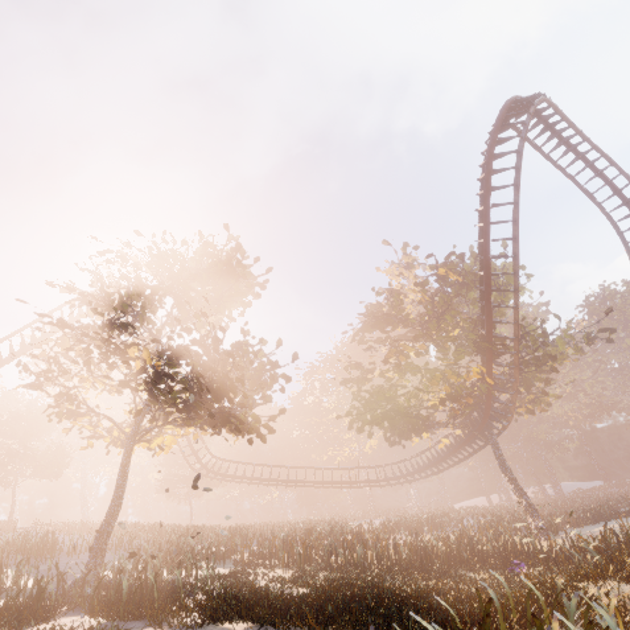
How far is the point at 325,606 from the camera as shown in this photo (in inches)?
395

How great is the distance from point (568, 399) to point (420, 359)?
27.0 meters

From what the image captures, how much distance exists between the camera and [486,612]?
582 cm

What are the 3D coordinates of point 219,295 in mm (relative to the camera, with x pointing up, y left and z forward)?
(920, 4702, 20156)

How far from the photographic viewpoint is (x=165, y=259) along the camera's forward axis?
1777 centimetres

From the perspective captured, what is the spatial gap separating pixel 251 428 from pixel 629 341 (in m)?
89.6

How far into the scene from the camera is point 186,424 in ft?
58.9

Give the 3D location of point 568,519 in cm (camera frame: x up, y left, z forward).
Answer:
(-1548, -1883, 3354)

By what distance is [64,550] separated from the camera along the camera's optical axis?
23.1 m

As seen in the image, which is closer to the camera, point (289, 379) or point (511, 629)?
point (511, 629)

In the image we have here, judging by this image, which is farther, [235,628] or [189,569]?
[189,569]

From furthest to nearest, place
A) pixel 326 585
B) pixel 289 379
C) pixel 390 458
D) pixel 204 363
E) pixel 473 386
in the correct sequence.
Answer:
pixel 390 458, pixel 473 386, pixel 289 379, pixel 204 363, pixel 326 585

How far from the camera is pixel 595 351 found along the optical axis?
241 feet

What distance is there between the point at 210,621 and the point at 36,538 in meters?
20.0

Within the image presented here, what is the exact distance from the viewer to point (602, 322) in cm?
8481

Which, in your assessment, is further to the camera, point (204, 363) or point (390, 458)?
point (390, 458)

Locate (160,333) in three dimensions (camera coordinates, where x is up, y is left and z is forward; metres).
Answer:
(-0.90, 7.25, 19.00)

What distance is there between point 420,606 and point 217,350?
962cm

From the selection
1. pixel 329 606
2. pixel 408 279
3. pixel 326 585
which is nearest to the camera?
pixel 329 606

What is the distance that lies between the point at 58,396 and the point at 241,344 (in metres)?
7.50

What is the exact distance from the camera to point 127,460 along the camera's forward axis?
1687cm

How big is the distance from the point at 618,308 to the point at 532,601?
89515 mm

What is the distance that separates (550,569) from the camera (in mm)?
15803
